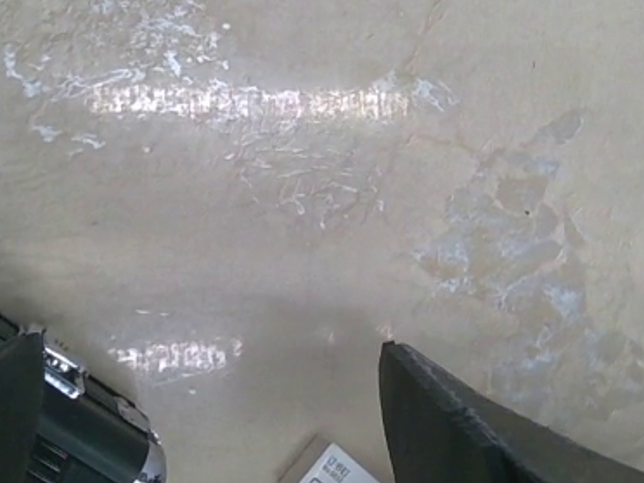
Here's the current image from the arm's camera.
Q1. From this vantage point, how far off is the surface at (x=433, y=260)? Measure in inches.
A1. 13.2

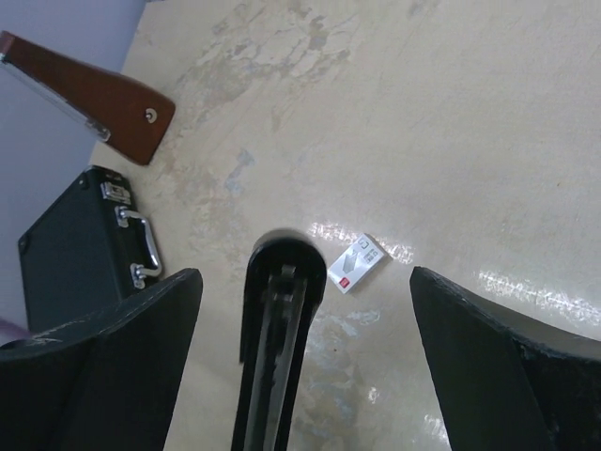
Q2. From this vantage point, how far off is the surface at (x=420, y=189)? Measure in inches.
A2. 13.7

